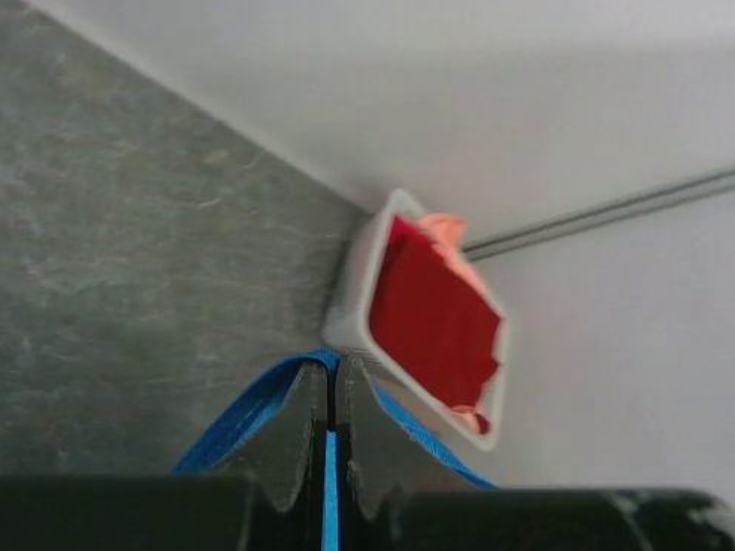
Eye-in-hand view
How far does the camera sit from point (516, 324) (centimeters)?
99.2
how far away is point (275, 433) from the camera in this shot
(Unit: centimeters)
9.6
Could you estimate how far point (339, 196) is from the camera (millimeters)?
874
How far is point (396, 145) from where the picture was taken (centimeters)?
80.2
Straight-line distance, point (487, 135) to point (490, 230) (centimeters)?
27.1
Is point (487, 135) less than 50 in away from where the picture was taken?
Yep.
